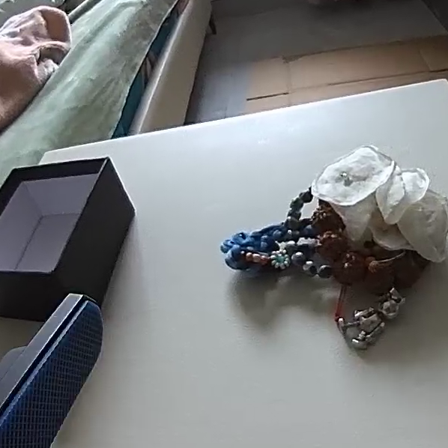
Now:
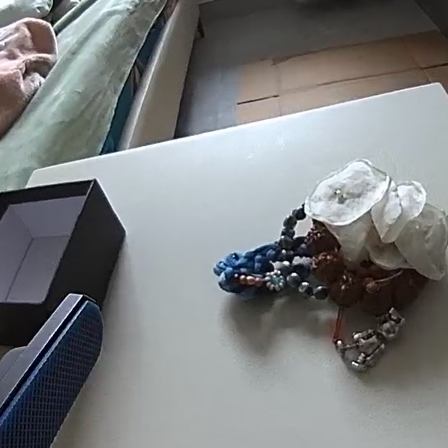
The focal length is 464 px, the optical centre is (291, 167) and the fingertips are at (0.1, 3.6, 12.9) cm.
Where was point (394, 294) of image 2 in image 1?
[396, 274]
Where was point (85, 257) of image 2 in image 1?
[94, 233]
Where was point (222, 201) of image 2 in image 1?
[231, 183]
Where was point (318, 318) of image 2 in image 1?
[321, 296]
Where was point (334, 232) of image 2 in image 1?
[339, 212]
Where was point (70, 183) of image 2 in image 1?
[83, 161]
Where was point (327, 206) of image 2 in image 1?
[334, 187]
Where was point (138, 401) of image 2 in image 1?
[142, 374]
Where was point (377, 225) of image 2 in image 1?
[381, 207]
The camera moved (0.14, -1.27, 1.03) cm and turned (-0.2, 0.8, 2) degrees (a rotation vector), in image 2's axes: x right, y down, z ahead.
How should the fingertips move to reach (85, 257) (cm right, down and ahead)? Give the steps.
In image 1: (94, 233)
Lens distortion: too large to triangulate
Estimated depth ≈ 29.5 cm
Right of the camera ≈ -14.4 cm
Down from the camera ≈ 6.2 cm
Offset = (right, down, depth) - fingertips = (-14.4, 6.2, 29.5) - (0.1, 3.6, 12.9) = (-14.5, 2.6, 16.6) cm
Between the fingers? no
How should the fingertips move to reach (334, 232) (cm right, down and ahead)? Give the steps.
In image 1: (339, 212)
Lens distortion: small
With the camera's turn undone = (339, 212) rotated by (0.2, -0.8, -2) degrees = (334, 209)
Parallax in y = 209 - 232 = -23 px
Pixels from centre = 209 - 167 = 42 px
Depth = (focal length × move down - pixels from centre × move ahead) / parallax = (464 × (-1.27) - 42 × 1.03) / (-23) = (-589.28 - 43.26) / (-23) = -632.54 / (-23) = 27.5 cm
Right of the camera = (x - centre x) × depth / focal length = (334 - 291) × 27.5 / 464 = 2.5 cm
Down from the camera = (y - centre y) × depth / focal length = (232 - 167) × 27.5 / 464 = 3.9 cm
Offset = (right, down, depth) - fingertips = (2.5, 3.9, 27.5) - (0.1, 3.6, 12.9) = (2.4, 0.3, 14.6) cm
Between the fingers? no
